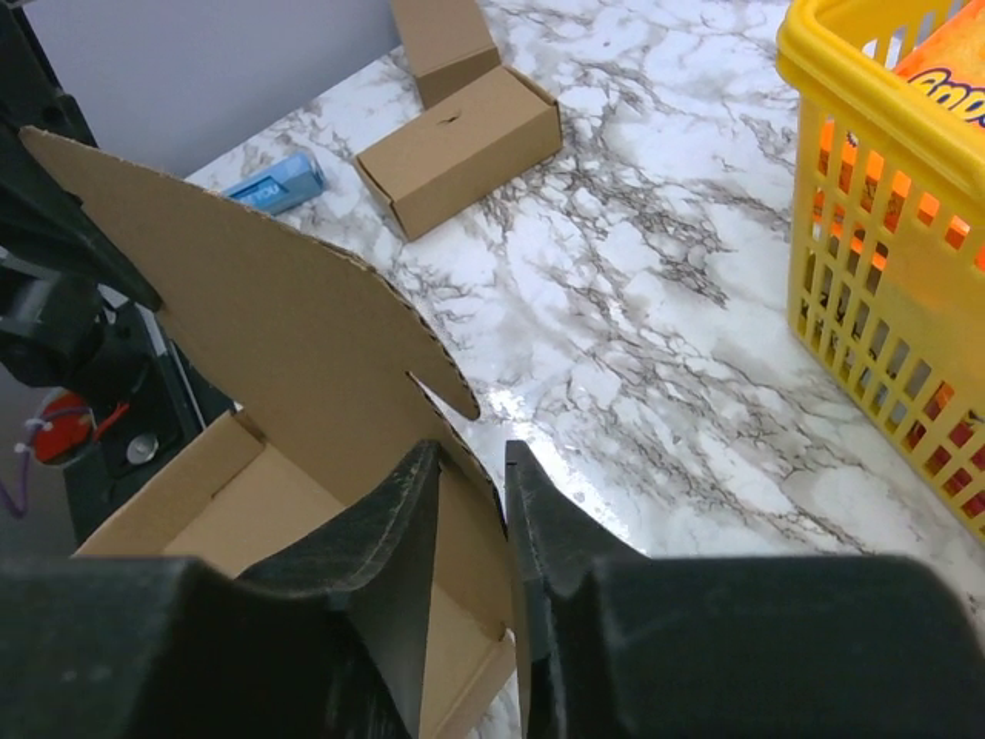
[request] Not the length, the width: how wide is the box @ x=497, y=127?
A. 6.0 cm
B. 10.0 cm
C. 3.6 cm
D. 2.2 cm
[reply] B.
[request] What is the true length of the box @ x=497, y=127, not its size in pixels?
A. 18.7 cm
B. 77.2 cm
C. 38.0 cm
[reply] A.
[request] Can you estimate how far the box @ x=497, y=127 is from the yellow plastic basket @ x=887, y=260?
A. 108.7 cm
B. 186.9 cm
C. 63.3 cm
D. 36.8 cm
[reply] D.
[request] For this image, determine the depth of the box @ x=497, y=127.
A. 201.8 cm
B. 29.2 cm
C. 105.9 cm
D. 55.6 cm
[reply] D.
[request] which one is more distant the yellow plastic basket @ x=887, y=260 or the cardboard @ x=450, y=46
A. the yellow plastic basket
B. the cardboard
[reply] B.
